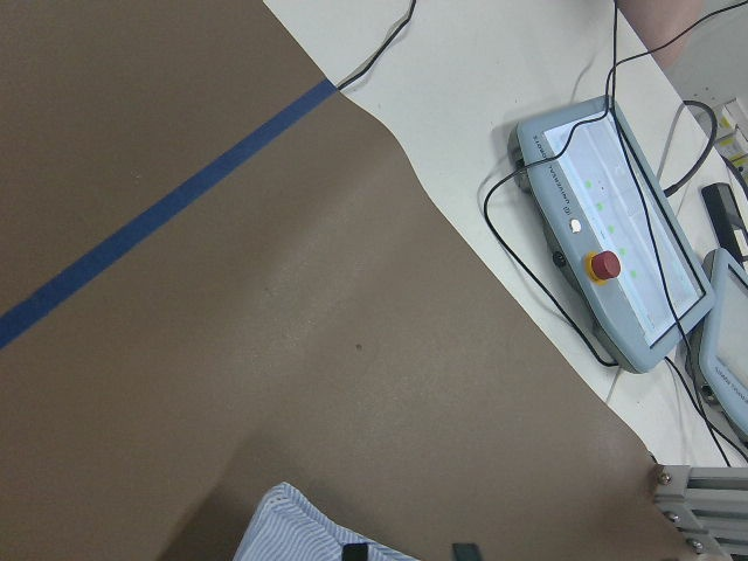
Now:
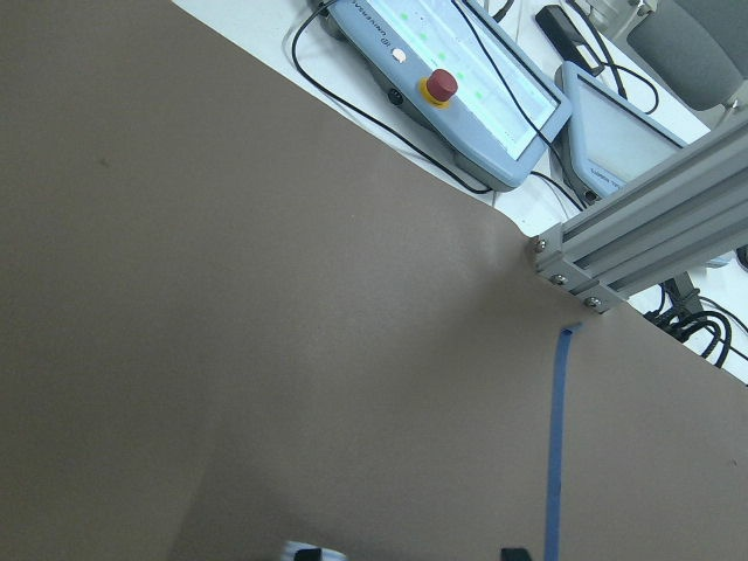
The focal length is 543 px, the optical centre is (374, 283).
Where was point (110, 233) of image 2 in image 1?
[348, 410]
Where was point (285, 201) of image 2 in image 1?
[471, 397]
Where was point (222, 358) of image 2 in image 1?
[399, 537]
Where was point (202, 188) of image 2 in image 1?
[416, 378]
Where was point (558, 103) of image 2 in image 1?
[703, 293]
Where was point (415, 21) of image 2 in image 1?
[596, 191]
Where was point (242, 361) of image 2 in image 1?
[412, 543]
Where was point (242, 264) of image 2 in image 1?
[429, 453]
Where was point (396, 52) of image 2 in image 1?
[573, 222]
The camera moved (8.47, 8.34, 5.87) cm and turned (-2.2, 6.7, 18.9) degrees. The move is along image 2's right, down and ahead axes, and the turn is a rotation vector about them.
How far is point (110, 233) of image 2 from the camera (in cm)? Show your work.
Match in image 1: (348, 410)
Lens distortion: small
Corrected for the turn = (348, 410) rotated by (2.2, -6.7, -18.9) degrees = (325, 401)
Parallax in x = 325 - 110 = 215 px
Pixels from centre = 325 - 374 = -49 px
Depth = (focal length × move right - pixels from centre × move ahead) / parallax = (543 × 8.47 - (-49) × 5.87) / 215 = (4599.21 - (-287.63)) / 215 = 4886.84 / 215 = 22.7 cm
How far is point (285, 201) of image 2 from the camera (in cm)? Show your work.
Match in image 1: (471, 397)
Lens distortion: small
Corrected for the turn = (471, 397) rotated by (2.2, -6.7, -18.9) degrees = (435, 348)
Parallax in x = 435 - 285 = 150 px
Pixels from centre = 435 - 374 = 61 px
Depth = (focal length × move right - pixels from centre × move ahead) / parallax = (543 × 8.47 - 61 × 5.87) / 150 = (4599.21 - 358.07) / 150 = 4241.14 / 150 = 28.3 cm
